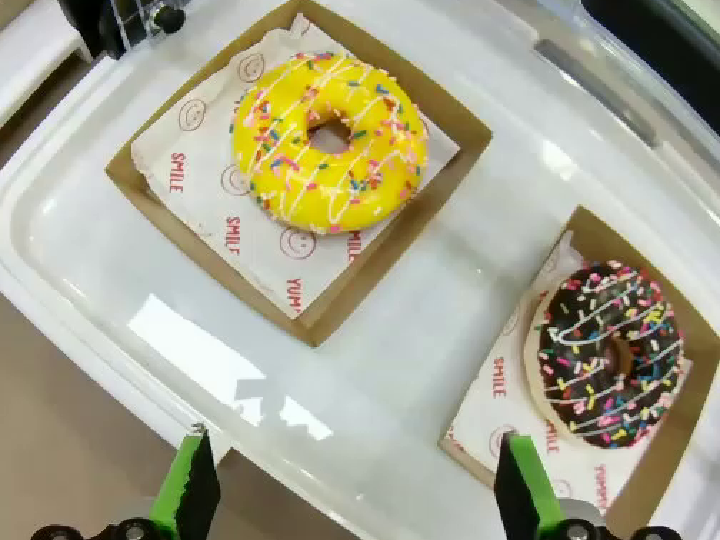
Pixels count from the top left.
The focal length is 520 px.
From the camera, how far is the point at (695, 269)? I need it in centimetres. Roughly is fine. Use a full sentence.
The camera is separated from the point at (695, 269) by 30 centimetres.
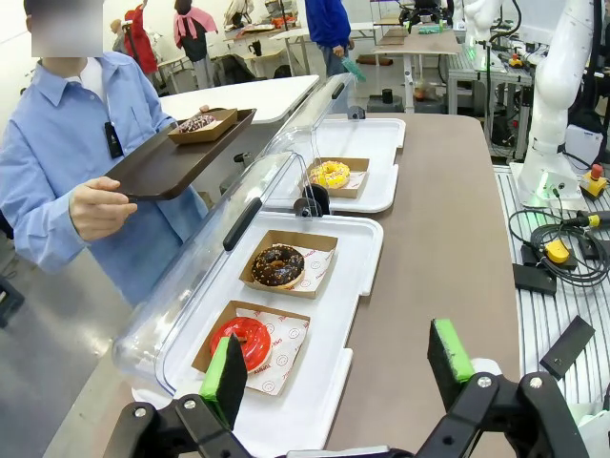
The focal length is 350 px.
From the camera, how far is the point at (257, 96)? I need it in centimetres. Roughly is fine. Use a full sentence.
The camera is separated from the point at (257, 96) by 146 centimetres.
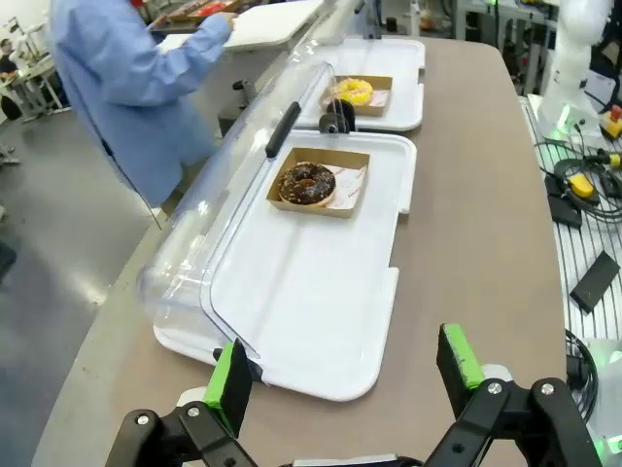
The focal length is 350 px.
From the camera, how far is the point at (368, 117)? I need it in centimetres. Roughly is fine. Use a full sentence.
The camera is separated from the point at (368, 117) by 67 centimetres.
